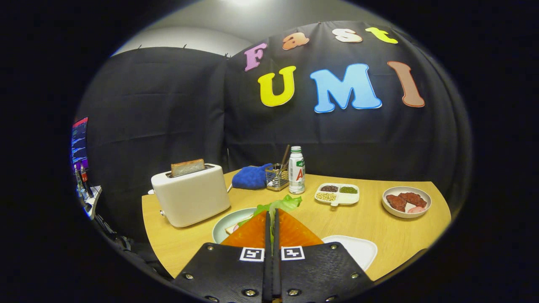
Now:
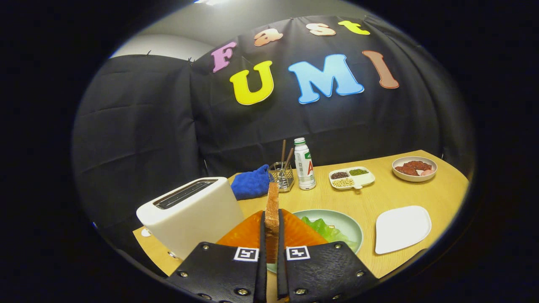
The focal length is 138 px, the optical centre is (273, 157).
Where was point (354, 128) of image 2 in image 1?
[363, 144]
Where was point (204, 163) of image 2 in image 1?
[226, 151]
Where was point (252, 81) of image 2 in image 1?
[276, 84]
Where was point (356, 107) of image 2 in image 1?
[370, 123]
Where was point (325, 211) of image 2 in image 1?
hidden
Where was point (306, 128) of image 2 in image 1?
[316, 137]
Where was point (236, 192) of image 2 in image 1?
[236, 181]
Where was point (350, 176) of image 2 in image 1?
[337, 192]
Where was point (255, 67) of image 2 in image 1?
[280, 71]
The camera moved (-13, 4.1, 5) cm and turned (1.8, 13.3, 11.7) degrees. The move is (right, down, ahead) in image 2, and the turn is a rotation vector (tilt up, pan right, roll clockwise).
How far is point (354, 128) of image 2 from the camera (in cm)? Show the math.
In image 1: (363, 144)
Lens distortion: too large to triangulate
Depth by eye ≈ 56.9 cm
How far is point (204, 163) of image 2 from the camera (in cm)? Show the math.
In image 1: (226, 151)
Lens distortion: too large to triangulate
Depth by eye ≈ 105.0 cm
